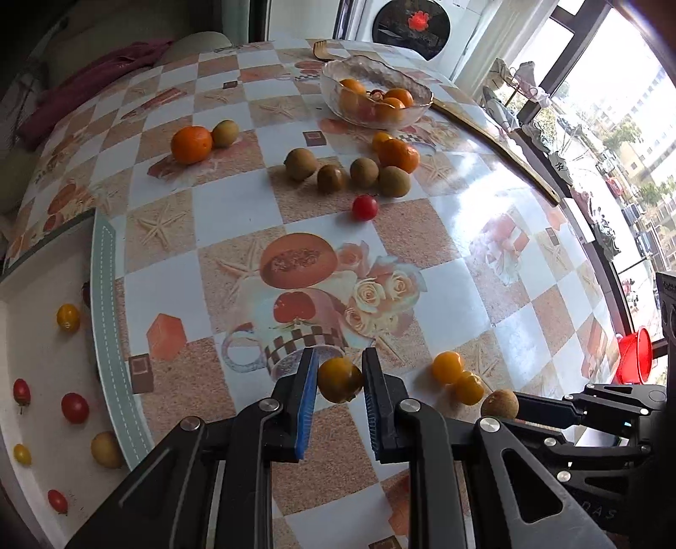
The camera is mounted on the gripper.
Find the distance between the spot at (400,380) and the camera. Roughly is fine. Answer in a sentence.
Seen from the camera, the spot at (400,380) lies at a depth of 10 cm.

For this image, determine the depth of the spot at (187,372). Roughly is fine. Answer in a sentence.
The spot at (187,372) appears at a camera distance of 14 cm.

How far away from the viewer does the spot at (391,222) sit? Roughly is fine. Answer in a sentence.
The estimated depth of the spot at (391,222) from the camera is 20 cm.

